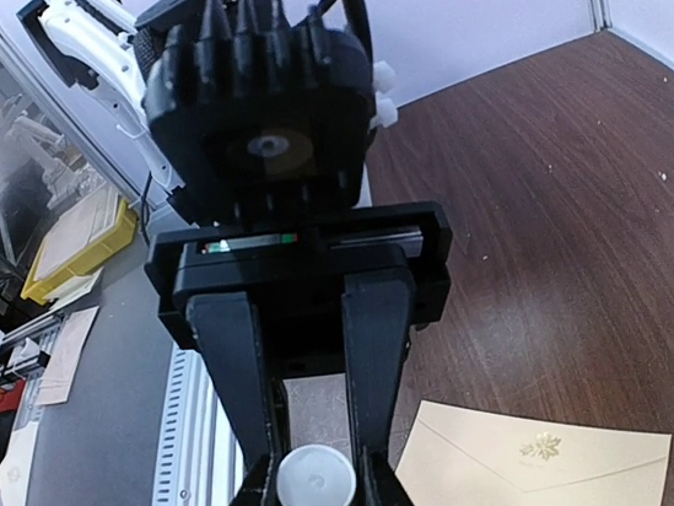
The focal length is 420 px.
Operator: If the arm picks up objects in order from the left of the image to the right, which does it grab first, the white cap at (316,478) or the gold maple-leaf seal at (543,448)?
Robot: The white cap.
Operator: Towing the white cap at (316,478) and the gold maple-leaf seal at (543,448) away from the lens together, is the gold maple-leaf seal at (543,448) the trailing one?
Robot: No.
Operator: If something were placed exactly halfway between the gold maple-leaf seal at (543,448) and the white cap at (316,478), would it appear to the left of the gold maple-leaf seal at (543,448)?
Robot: Yes.
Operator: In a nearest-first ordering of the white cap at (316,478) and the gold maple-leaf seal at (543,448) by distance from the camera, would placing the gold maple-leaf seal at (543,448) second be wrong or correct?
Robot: Correct.
